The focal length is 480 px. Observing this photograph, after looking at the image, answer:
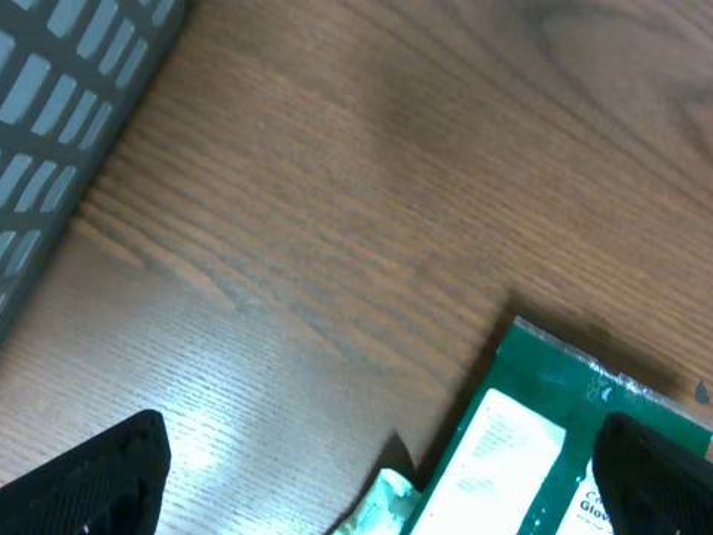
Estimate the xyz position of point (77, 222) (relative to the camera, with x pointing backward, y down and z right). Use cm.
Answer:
(-29.7, -2.7, -16.8)

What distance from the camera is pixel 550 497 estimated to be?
0.267 metres

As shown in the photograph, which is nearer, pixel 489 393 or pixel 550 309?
pixel 489 393

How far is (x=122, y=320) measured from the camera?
0.301m

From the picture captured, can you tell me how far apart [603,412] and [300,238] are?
0.208 meters

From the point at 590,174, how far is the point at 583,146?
1.9 centimetres

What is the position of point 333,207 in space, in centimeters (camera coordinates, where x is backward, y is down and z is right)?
(-30.4, -3.8, -1.4)

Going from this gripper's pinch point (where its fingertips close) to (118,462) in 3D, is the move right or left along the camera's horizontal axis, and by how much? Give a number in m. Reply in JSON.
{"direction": "left", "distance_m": 0.043}

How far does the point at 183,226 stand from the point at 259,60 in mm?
112

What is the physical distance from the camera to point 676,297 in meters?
0.316

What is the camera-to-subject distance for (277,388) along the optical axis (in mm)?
306

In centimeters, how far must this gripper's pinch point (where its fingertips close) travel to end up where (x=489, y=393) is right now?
20.1

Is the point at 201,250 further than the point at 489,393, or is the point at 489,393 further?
the point at 201,250

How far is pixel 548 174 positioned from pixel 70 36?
0.266m

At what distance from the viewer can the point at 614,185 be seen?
31.2cm

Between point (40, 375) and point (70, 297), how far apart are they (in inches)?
1.99

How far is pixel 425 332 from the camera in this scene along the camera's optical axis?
30.9 cm

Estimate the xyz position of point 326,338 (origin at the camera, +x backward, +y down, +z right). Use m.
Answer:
(-0.306, 0.044, -0.019)

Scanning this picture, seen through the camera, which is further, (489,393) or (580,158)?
(580,158)

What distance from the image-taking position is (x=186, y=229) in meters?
0.300

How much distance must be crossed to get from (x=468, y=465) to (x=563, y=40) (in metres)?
0.274

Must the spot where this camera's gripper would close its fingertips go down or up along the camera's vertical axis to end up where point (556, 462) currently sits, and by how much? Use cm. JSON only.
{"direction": "down", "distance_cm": 7.7}

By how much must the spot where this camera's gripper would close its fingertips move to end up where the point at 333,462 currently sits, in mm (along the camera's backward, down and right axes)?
(-214, 91, -18)

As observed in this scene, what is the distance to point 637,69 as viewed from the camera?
0.311 m

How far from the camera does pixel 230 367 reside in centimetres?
30.5
